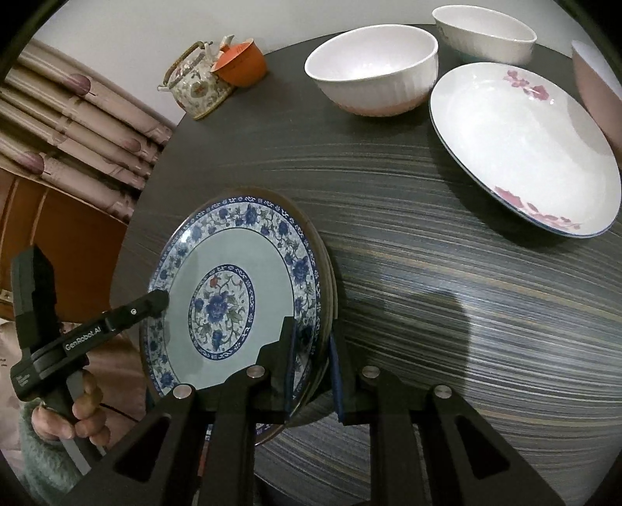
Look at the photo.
### What's nearer the camera in this picture, the spot at <215, 94> or the spot at <382, 150>?
the spot at <382, 150>

### What's nearer the camera in this picture, the spot at <270, 107> or the spot at <463, 226>?
the spot at <463, 226>

### What's nearer the camera in this picture, the spot at <451, 264> or the blue floral plate at <233, 288>?
the spot at <451, 264>

### What's nearer the camera in this picture, the spot at <458, 289> or the spot at <254, 211>?
the spot at <458, 289>

### what's the real distance the blue floral plate at <233, 288> to the spot at <463, 226>
Roughly is fine.
~0.16 metres

### Calculate the distance from the spot at <458, 289> to the spot at <382, 150>. Roughly is fine.
~0.12 metres

